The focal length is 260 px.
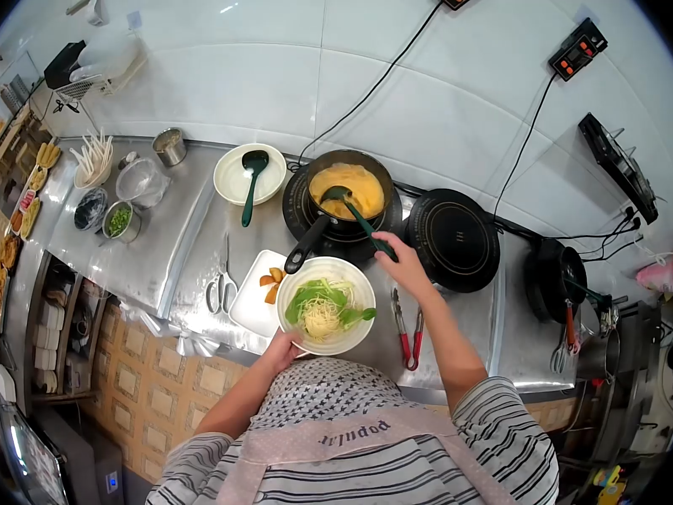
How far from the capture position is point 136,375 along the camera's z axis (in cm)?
112.7

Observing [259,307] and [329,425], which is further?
[259,307]

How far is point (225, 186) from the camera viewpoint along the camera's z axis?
0.72 metres

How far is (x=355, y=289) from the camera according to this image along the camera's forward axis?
630 millimetres

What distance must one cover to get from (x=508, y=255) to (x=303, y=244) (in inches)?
30.06

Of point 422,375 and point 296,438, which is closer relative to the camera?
point 296,438

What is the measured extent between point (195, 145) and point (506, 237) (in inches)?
47.84

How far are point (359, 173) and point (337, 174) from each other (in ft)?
0.20

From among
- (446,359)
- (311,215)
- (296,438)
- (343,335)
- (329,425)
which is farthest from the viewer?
(311,215)

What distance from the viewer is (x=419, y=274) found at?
1.461 ft

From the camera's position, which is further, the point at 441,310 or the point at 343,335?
the point at 343,335

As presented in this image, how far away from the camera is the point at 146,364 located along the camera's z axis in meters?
1.18

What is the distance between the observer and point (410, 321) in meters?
0.64

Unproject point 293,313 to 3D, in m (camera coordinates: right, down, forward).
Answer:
(-0.101, 0.146, 0.601)

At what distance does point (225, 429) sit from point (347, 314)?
14.59 inches

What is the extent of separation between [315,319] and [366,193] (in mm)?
343

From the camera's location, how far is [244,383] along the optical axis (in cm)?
41.7

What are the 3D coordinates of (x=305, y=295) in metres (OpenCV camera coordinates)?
(-0.074, 0.105, 0.626)

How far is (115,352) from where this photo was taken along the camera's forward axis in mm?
1136

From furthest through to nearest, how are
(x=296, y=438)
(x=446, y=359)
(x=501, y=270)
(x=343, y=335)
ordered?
(x=501, y=270) → (x=343, y=335) → (x=446, y=359) → (x=296, y=438)

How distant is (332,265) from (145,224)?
2.098 ft

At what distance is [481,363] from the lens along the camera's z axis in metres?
0.38

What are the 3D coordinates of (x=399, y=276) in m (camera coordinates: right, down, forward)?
(0.112, 0.043, 0.450)
